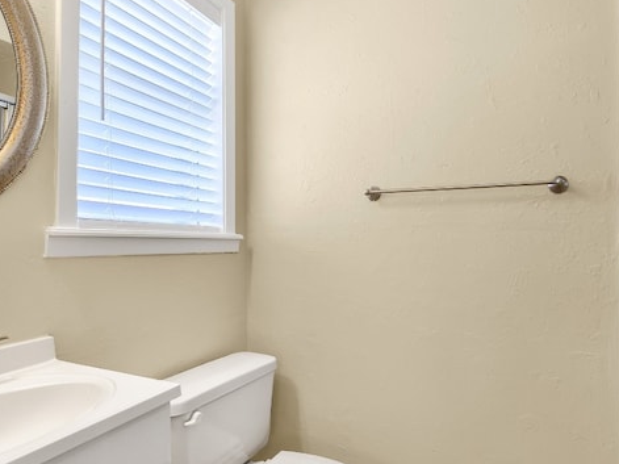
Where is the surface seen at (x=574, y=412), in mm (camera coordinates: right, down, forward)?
(795, 539, 1229)

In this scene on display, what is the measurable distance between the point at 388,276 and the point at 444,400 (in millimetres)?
453

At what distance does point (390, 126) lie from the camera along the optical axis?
1522mm

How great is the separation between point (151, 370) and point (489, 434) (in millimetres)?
1090

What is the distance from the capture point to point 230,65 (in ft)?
5.70

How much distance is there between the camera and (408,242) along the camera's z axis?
149cm

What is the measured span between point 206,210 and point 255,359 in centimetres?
58

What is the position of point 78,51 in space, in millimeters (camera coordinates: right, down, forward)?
(-609, -477, 1228)

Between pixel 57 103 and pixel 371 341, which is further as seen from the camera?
pixel 371 341

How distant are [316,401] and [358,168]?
90 cm

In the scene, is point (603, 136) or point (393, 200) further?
point (393, 200)

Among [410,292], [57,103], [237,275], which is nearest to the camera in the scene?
[57,103]

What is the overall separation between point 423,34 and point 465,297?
901 millimetres

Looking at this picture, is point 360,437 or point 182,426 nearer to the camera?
point 182,426

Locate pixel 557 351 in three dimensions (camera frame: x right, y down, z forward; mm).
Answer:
(754, 363, 1253)

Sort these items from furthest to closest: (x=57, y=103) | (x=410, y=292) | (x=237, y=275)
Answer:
(x=237, y=275), (x=410, y=292), (x=57, y=103)

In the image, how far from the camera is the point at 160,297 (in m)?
1.44

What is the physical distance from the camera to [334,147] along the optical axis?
5.36 feet

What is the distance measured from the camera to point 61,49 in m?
1.19

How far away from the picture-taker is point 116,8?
135 centimetres

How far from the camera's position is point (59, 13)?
1.19m

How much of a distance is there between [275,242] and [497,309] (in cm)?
87

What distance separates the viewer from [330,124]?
5.38ft
